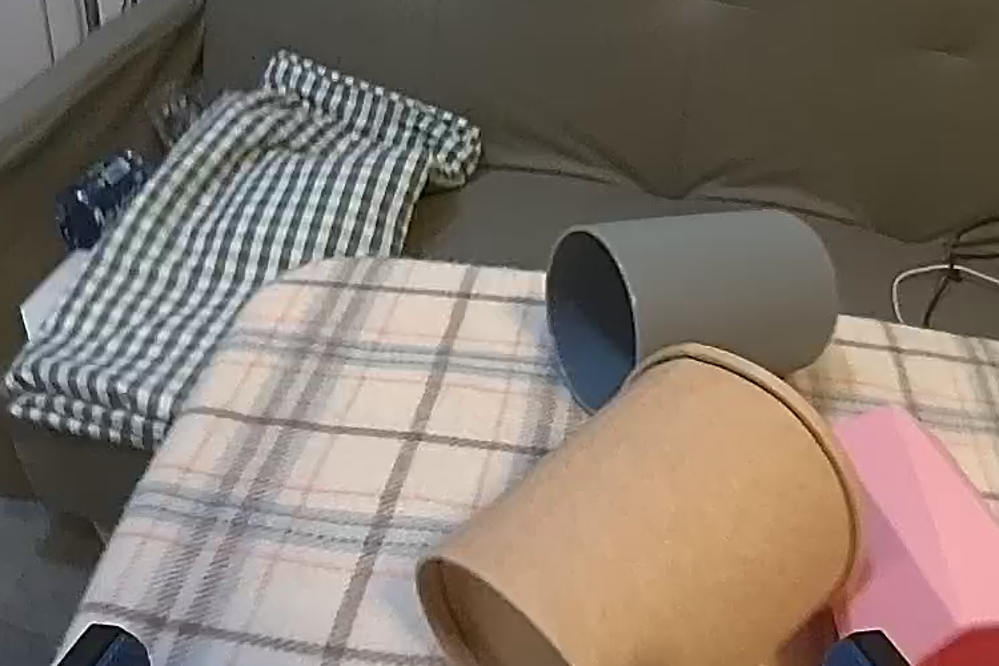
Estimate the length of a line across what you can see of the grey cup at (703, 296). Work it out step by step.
Actual size ~ 11.7 cm
Edges: (547, 325), (834, 272)
Size in the image = sqrt((834 - 547)**2 + (325 - 272)**2) = 292 px
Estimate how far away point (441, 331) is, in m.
0.346
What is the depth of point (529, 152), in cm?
91.8
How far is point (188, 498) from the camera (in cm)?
26.7
